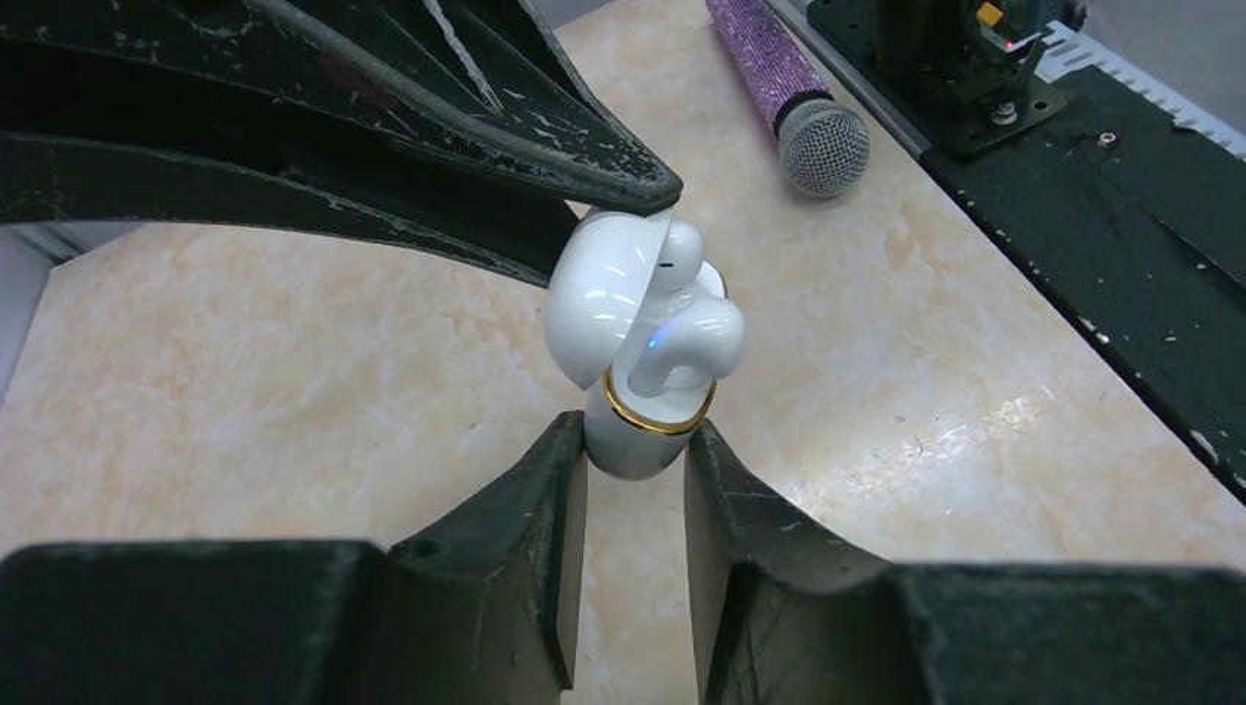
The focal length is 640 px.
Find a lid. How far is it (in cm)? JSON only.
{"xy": [592, 301], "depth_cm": 11.1}
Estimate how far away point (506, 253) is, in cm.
13.0
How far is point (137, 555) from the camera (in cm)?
3.4
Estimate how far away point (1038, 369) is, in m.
0.29
